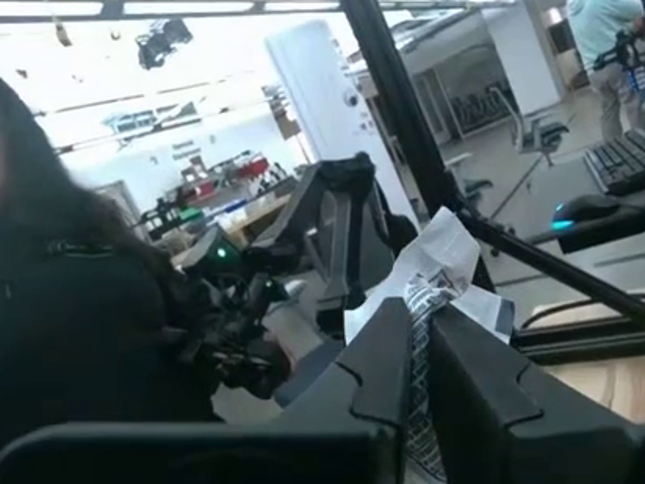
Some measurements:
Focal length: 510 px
Between the surface at (187, 176) and the surface at (390, 94), the one that comes first in depth is the surface at (390, 94).
The segment joining the surface at (390, 94) and the surface at (187, 176) has a length of 172.8 inches.
The distance from the camera to the surface at (414, 10) comes out to 199.9 inches.
The Euclidean distance from the surface at (414, 10) to the surface at (340, 367) measures 221.0 inches.
